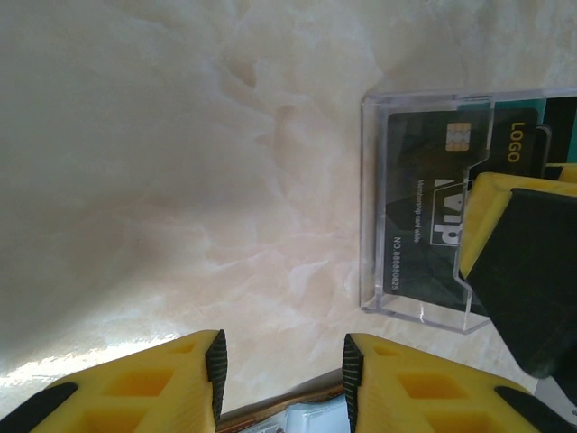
viewer distance to the point at (x=310, y=80)	131 mm.
the point at (x=35, y=139) distance from lens	84 mm.
farthest of the point at (x=371, y=310) and the point at (x=263, y=67)	The point at (x=371, y=310).
the point at (x=558, y=75) camera range	286 mm.
the point at (x=377, y=174) camera range	167 mm.
the point at (x=208, y=302) distance from viewpoint	124 mm.
distance between the point at (x=35, y=139) and the point at (x=310, y=80)	90 mm.
